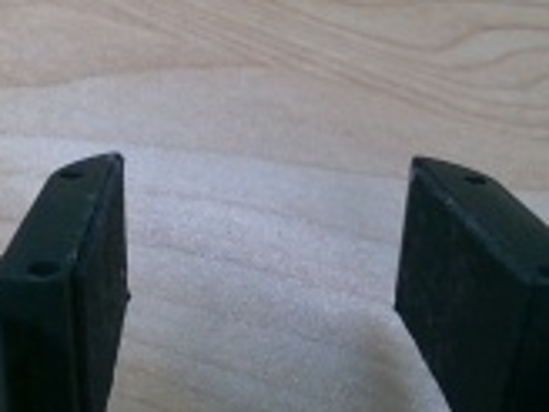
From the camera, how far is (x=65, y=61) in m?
0.151

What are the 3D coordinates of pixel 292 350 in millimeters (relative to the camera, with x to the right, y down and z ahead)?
(3, 24, 122)

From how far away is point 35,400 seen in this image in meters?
0.074

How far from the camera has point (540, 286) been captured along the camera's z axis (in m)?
0.073

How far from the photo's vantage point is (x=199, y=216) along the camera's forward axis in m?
0.133

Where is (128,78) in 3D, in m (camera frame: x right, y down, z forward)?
(-0.031, -0.026, 0.149)

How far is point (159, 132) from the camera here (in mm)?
142

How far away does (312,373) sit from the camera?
0.394 feet

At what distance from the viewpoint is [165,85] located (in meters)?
0.148

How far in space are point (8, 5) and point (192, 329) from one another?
8.8 centimetres

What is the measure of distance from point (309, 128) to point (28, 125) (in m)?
0.056

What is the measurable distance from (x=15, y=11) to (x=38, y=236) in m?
0.098

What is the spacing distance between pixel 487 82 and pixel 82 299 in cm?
10.3

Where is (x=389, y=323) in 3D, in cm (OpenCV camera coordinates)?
(1.9, 2.0, 12.4)

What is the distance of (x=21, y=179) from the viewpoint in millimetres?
137

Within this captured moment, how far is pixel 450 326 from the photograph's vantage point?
0.090 m
